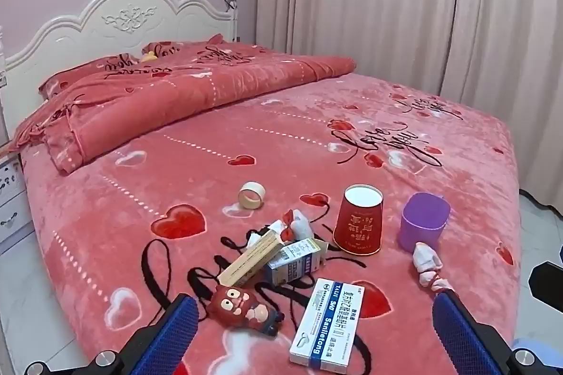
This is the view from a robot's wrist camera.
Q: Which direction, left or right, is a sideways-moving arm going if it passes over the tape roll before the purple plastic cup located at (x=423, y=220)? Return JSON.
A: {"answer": "right"}
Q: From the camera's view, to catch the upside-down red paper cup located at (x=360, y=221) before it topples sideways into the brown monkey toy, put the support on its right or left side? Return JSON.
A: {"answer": "left"}
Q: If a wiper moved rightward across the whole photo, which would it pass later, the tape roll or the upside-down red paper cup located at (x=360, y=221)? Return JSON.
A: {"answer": "the upside-down red paper cup"}
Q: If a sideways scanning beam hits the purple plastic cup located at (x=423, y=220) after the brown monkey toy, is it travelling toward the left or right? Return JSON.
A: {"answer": "right"}
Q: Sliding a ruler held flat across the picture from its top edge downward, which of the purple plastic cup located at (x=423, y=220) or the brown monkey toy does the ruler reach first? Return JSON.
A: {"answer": "the purple plastic cup"}
